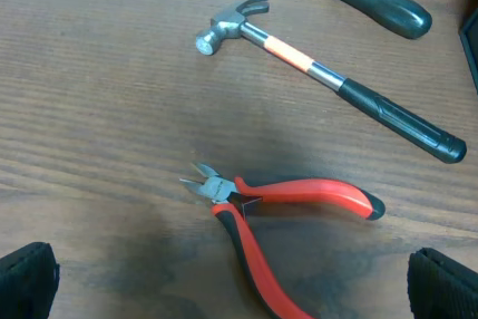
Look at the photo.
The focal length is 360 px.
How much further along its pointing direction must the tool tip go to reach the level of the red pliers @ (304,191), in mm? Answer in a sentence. Along the gripper's pointing direction, the red pliers @ (304,191) lies ahead of the fingertips by 90 millimeters.
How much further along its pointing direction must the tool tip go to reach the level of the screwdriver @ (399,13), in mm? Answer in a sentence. Along the gripper's pointing direction, the screwdriver @ (399,13) lies ahead of the fingertips by 199 millimeters.
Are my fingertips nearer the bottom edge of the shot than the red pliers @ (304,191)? Yes.
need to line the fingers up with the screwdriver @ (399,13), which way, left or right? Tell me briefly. Measured against the claw, the screwdriver @ (399,13) lies right.
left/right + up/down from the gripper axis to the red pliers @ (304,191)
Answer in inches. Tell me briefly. It's 1.5 inches right and 1.5 inches down.
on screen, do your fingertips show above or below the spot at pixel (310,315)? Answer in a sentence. In the image, the fingertips are above the spot at pixel (310,315).
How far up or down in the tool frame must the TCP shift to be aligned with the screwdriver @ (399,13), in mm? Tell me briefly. Move 39 millimeters up.
